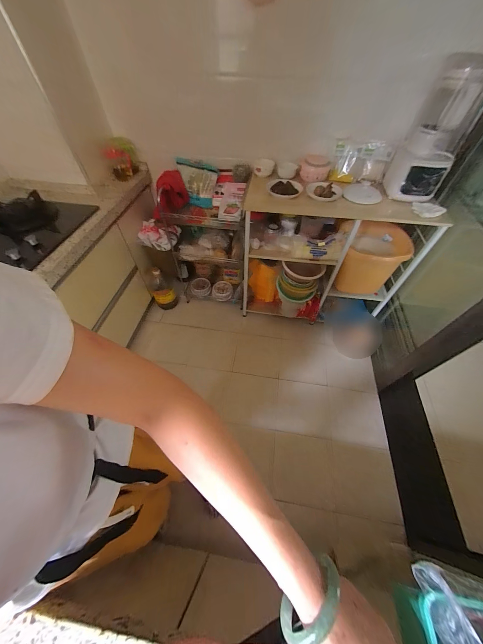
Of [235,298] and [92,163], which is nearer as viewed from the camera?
[92,163]

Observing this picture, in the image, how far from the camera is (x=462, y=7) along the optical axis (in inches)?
35.79

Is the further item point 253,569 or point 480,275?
point 480,275

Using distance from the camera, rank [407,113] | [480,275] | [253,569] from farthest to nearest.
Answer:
[480,275] > [407,113] > [253,569]

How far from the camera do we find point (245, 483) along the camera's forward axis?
0.699 ft

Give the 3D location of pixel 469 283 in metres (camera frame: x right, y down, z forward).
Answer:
(1.109, -0.185, 1.078)

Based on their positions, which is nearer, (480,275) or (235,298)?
(480,275)

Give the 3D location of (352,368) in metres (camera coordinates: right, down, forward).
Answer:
(0.696, 0.291, 1.384)

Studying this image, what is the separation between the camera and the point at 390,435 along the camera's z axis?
1.217 meters

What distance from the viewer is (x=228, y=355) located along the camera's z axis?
147.0cm

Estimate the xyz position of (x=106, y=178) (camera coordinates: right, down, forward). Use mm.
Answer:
(-714, -758, 1169)

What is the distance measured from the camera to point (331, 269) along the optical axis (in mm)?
1171

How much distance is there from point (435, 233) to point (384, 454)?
3.586ft

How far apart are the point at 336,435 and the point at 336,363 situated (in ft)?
1.387

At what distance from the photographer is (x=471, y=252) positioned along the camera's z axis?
1.037 metres

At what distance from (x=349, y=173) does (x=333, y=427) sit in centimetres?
133.8

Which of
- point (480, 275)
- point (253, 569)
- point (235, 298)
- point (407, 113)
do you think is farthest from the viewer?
point (235, 298)

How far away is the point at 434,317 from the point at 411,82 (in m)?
1.070

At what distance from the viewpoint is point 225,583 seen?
751 millimetres

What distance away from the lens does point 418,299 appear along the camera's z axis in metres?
1.258

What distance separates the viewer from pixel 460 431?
41.73 inches

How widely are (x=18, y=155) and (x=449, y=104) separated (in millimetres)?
1828

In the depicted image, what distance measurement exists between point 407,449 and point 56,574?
145.3 centimetres
